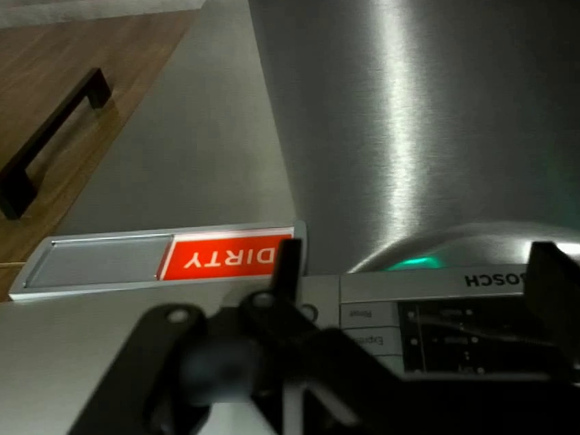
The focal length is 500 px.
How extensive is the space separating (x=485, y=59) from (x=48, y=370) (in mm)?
459

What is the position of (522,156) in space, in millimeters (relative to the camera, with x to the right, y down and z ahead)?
(172, -45, 361)

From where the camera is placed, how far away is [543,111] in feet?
1.32

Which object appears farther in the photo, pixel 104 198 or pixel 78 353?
pixel 104 198

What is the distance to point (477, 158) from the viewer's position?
0.36 m

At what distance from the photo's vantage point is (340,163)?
38.2cm

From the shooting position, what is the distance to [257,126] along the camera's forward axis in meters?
0.44

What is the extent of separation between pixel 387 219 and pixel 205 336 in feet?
0.75

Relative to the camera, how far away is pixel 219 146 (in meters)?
0.42

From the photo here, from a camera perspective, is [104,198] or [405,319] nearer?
[405,319]

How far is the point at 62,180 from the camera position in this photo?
1.484ft

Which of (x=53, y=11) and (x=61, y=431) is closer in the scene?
(x=61, y=431)

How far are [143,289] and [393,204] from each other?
6.59 inches

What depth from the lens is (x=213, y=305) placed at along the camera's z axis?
271 mm

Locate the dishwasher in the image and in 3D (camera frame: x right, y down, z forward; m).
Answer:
[461, 134], at (0.137, -0.066, 0.392)

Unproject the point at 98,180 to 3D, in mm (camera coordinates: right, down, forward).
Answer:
(-149, -29, 403)

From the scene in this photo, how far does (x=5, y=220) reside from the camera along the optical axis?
0.42 meters

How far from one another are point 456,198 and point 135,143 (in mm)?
274
